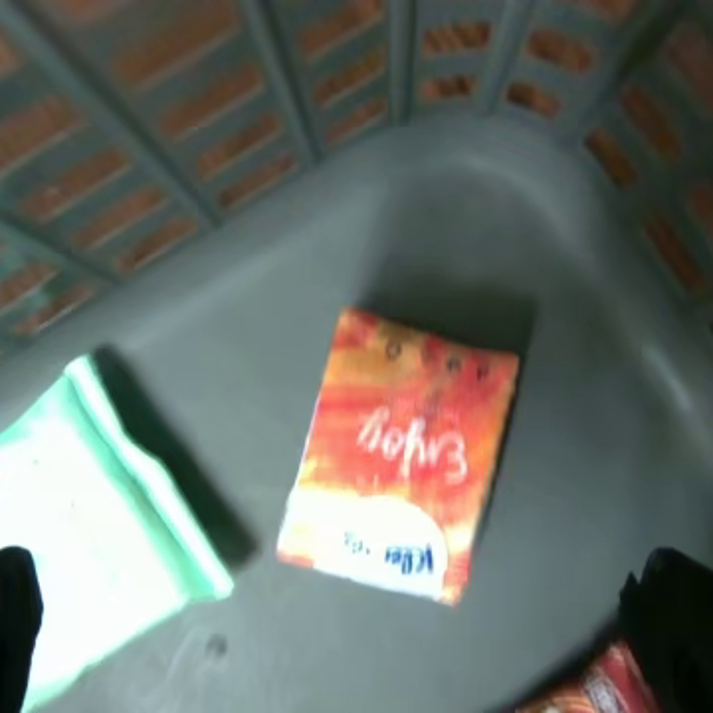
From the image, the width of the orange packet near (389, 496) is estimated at 52 millimetres.
